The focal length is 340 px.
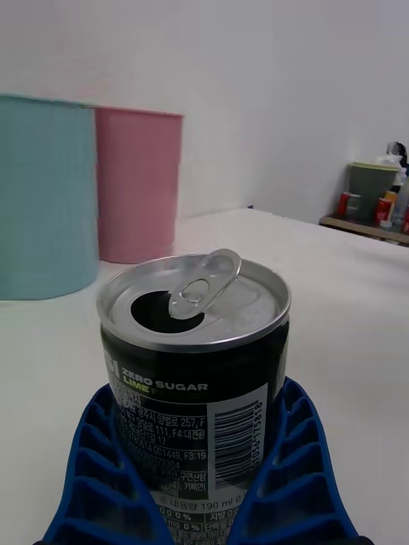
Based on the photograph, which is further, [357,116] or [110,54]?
[357,116]

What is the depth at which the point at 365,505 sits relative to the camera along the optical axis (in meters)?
0.21

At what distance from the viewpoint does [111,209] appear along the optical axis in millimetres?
491

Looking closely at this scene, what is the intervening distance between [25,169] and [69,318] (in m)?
0.17

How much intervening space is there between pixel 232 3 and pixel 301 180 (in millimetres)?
633

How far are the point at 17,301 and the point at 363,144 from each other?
5.363 ft

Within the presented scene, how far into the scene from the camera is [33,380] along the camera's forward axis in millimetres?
285

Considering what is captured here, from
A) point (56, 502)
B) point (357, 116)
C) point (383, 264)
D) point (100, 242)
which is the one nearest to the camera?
point (56, 502)

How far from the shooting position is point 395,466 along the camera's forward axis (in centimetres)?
23.6

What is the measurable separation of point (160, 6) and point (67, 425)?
658mm

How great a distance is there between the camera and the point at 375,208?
1.56 metres

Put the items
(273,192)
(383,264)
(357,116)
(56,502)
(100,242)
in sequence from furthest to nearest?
1. (357,116)
2. (273,192)
3. (383,264)
4. (100,242)
5. (56,502)

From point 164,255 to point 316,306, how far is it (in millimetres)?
257

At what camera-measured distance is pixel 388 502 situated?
21.1 cm

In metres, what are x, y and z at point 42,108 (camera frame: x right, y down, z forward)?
(-0.160, -0.164, 0.329)

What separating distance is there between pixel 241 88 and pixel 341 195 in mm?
956

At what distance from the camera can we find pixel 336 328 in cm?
40.5

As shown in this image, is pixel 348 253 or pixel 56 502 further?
pixel 348 253

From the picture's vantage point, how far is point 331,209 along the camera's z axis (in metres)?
1.54

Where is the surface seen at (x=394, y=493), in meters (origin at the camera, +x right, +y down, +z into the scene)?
(0.125, 0.144, 0.217)

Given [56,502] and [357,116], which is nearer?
[56,502]

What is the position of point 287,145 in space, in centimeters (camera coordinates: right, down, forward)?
(26.4, -40.5, 104.6)

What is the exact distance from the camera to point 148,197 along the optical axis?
0.50m
